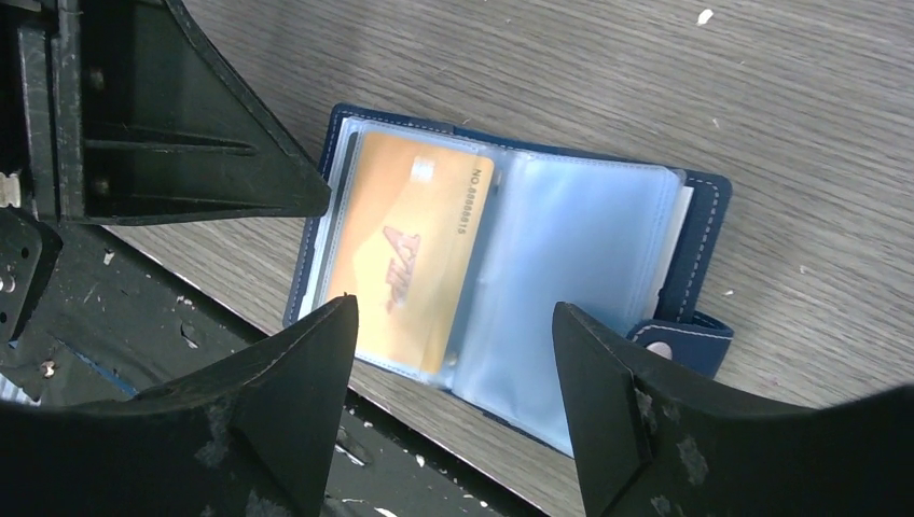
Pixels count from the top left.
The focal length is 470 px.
Operator: Left or right of the claw is the orange-yellow card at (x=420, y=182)?
Robot: The orange-yellow card is positioned to the gripper's left.
Operator: Checking: how far is the orange-yellow card from my camera right now?
Robot: The camera sees the orange-yellow card at a depth of 177 mm.
